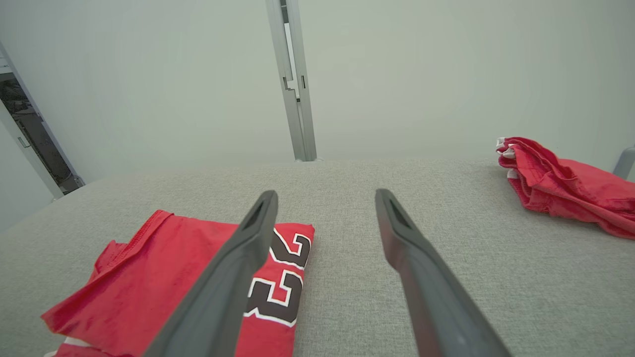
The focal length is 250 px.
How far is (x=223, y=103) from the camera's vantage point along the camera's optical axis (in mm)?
788

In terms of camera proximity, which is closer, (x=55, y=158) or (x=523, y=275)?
(x=523, y=275)

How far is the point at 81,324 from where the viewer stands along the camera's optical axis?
187 mm

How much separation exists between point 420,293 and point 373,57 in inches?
27.76

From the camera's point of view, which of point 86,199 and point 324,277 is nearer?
point 324,277

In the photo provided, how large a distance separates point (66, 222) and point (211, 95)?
0.516 metres

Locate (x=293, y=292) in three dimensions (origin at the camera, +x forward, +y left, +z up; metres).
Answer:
(0.203, 0.018, -0.097)

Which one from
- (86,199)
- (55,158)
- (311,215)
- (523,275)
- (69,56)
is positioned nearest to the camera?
(523,275)

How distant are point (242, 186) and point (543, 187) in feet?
1.354

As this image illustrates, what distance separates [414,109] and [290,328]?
68.5cm

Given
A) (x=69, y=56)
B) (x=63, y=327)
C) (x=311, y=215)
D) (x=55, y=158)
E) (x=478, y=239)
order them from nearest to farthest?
(x=63, y=327)
(x=478, y=239)
(x=311, y=215)
(x=69, y=56)
(x=55, y=158)

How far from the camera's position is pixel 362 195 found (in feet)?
1.162

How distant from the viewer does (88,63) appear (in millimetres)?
782

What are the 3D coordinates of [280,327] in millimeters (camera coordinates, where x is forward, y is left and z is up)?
(180, 26, -113)

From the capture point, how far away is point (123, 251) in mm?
241

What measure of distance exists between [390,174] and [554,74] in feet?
2.016

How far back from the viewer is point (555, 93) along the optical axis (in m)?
0.635

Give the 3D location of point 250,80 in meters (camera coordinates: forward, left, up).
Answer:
(0.740, 0.197, 0.292)

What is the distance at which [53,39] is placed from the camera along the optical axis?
2.469 feet

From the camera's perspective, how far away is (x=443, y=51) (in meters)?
0.630

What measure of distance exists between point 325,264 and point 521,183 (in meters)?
0.296

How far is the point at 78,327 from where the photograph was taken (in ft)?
0.609
